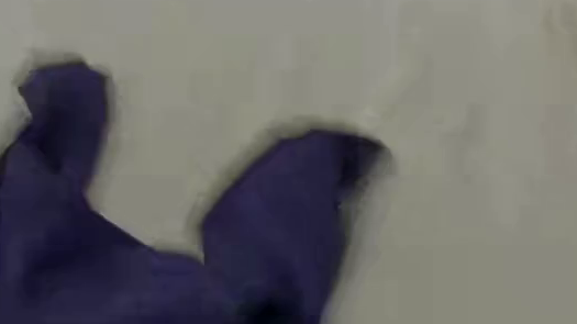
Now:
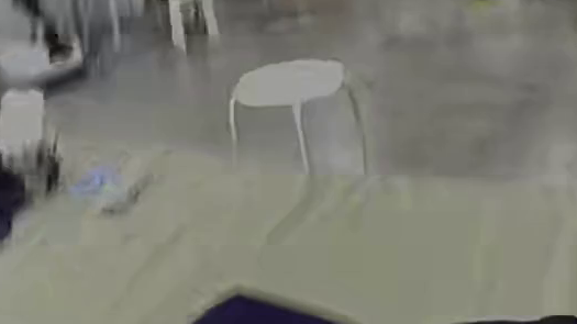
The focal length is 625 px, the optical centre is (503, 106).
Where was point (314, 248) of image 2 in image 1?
[83, 33]
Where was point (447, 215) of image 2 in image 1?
[204, 0]
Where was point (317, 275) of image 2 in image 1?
[83, 51]
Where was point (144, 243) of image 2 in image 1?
out of view
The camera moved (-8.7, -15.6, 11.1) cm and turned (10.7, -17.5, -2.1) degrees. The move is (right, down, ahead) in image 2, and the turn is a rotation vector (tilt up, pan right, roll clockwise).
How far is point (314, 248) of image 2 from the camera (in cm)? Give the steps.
Same point in image 1: (83, 33)
Lens distortion: too large to triangulate
Depth ~ 81.2 cm
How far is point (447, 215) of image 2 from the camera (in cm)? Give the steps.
Same point in image 1: (204, 0)
Lens distortion: too large to triangulate
Depth ~ 90.3 cm
